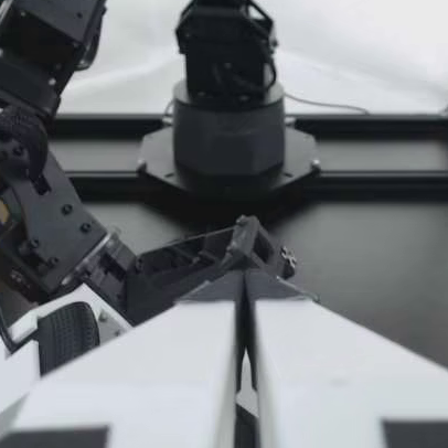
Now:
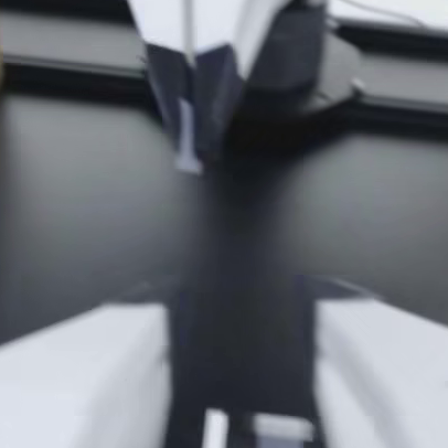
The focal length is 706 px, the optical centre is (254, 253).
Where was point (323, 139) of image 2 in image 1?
[294, 210]
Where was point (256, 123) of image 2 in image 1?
[236, 203]
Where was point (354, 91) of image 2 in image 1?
[313, 168]
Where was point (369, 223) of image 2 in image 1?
[338, 269]
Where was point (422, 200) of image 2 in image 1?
[380, 246]
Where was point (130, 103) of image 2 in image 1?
[129, 200]
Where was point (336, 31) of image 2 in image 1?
[292, 124]
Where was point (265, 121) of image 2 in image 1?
[243, 201]
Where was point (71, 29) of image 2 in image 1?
[72, 149]
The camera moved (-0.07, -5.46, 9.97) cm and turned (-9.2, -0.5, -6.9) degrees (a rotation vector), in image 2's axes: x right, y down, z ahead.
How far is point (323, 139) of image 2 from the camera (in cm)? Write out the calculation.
In image 1: (294, 210)
Lens distortion: small
Without the rotation = (294, 210) rotated by (9.2, 0.5, 6.9) degrees = (313, 100)
Parallax in y = 100 - 139 = -39 px
Pixels from centre = 100 - 253 = -153 px
Depth = (focal length · move down - pixels from centre · move ahead) / parallax = (706 · (-5.46) - (-153) · 9.97) / (-39) = (-3854.76 - (-1525.41)) / (-39) = -2329.35 / (-39) = 59.7 cm
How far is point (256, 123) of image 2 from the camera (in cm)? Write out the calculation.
In image 1: (236, 203)
Lens distortion: small
Without the rotation = (236, 203) rotated by (9.2, 0.5, 6.9) degrees = (255, 86)
Parallax in y = 86 - 123 = -37 px
Pixels from centre = 86 - 253 = -167 px
Depth = (focal length · move down - pixels from centre · move ahead) / parallax = (706 · (-5.46) - (-167) · 9.97) / (-37) = (-3854.76 - (-1664.99)) / (-37) = -2189.77 / (-37) = 59.2 cm
